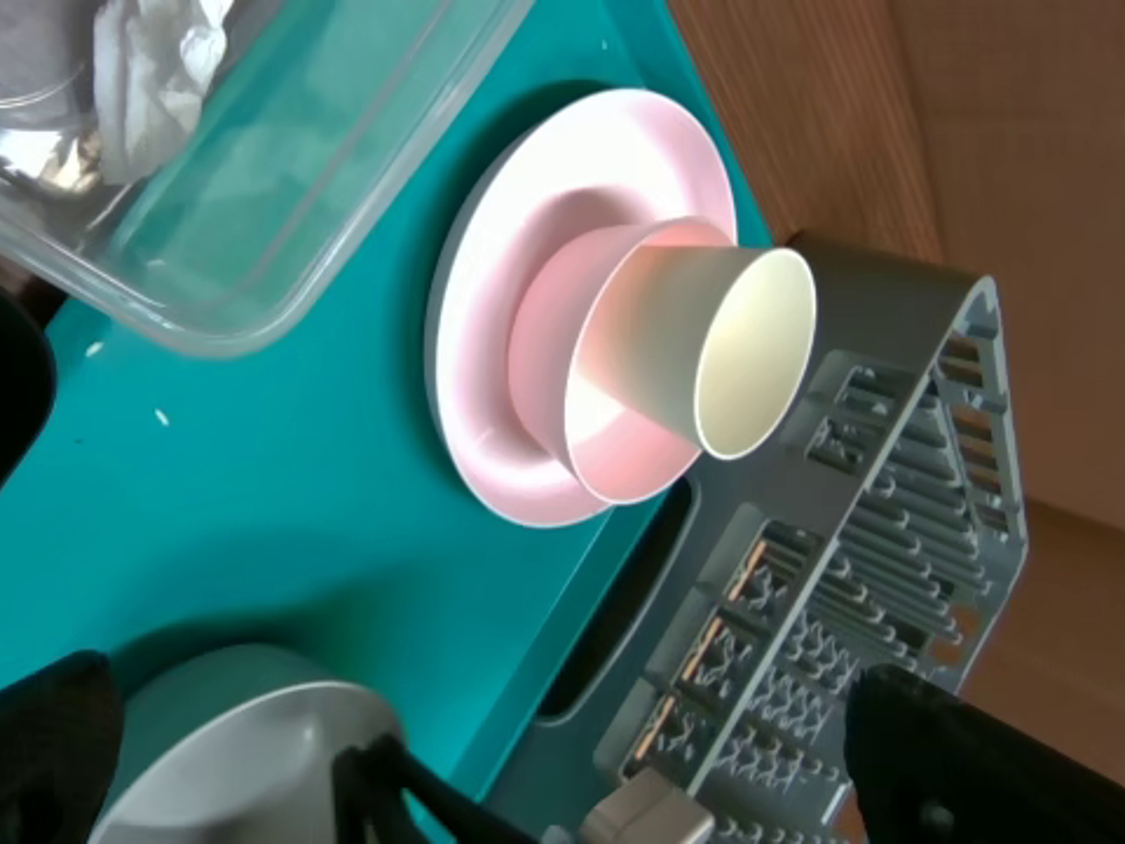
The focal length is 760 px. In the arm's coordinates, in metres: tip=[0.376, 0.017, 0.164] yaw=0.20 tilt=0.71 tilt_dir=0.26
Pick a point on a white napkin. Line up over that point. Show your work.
White napkin: at (160, 36)
Going straight down, the gripper lands at: (89, 355)
Error right in the picture ≈ 0.019 m
Error up in the picture ≈ 0.080 m
Picture right, in the arm's axes = (cos(yaw), sin(yaw)) = (cos(0.20), sin(0.20)) = (0.980, 0.199)
Picture up, in the arm's axes = (-sin(yaw), cos(yaw)) = (-0.199, 0.980)
Move = error right · picture right + error up · picture up = 0.019 · (0.980, 0.199) + 0.080 · (-0.199, 0.980) = (0.003, 0.082) m
New position = tip + move = (0.376, 0.017) + (0.003, 0.082) = (0.379, 0.099) m
Length of the move = √(0.003² + 0.082²) = 0.082 m
Lined up to begin with (within 0.02 m)? 0.082 ≥ 0.02, so no
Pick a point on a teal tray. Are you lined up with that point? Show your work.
Teal tray: at (275, 519)
Going straight down, the gripper lands at: (89, 355)
Error right in the picture ≈ 0.049 m
Error up in the picture ≈ -0.073 m
Picture right, in the arm's axes = (cos(yaw), sin(yaw)) = (cos(0.20), sin(0.20)) = (0.980, 0.199)
Picture up, in the arm's axes = (-sin(yaw), cos(yaw)) = (-0.199, 0.980)
Move = error right · picture right + error up · picture up = 0.049 · (0.980, 0.199) + (-0.073) · (-0.199, 0.980) = (0.063, -0.062) m
New position = tip + move = (0.376, 0.017) + (0.063, -0.062) = (0.439, -0.045) m
Length of the move = √(0.063² + (-0.062)²) = 0.088 m
Lined up (within 0.02 m)? 0.088 ≥ 0.02, so no
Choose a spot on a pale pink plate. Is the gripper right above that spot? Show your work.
Pale pink plate: at (617, 165)
Going straight down, the gripper lands at: (89, 355)
Error right in the picture ≈ 0.204 m
Error up in the picture ≈ 0.041 m
Picture right, in the arm's axes = (cos(yaw), sin(yaw)) = (cos(0.20), sin(0.20)) = (0.980, 0.199)
Picture up, in the arm's axes = (-sin(yaw), cos(yaw)) = (-0.199, 0.980)
Move = error right · picture right + error up · picture up = 0.204 · (0.980, 0.199) + 0.041 · (-0.199, 0.980) = (0.192, 0.081) m
New position = tip + move = (0.376, 0.017) + (0.192, 0.081) = (0.568, 0.098) m
Length of the move = √(0.192² + 0.081²) = 0.208 m
Lined up (within 0.02 m)? 0.208 ≥ 0.02, so no
